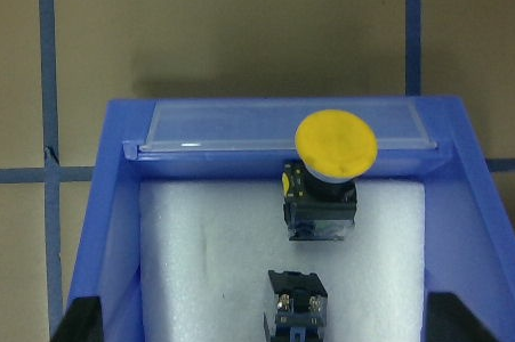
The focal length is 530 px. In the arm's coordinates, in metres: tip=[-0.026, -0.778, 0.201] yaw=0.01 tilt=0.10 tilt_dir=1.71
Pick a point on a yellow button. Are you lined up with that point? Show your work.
Yellow button: pixel (336, 143)
Where the gripper would land: (245, 210)
Error right in the picture ≈ 0.041 m
Error up in the picture ≈ 0.045 m
Picture right, in the arm's axes = (cos(yaw), sin(yaw)) = (cos(0.01), sin(0.01)) = (1.000, 0.010)
Picture up, in the arm's axes = (-sin(yaw), cos(yaw)) = (-0.010, 1.000)
Move = error right * picture right + error up * picture up = 0.041 * (1.000, 0.010) + 0.045 * (-0.010, 1.000) = (0.041, 0.045) m
Target = tip + move = (-0.026, -0.778) + (0.041, 0.045) = (0.015, -0.733) m
Distance to move = sqrt(0.041^2 + 0.045^2) = 0.061 m
Lined up (within 0.02 m)? 0.061 >= 0.02, so no
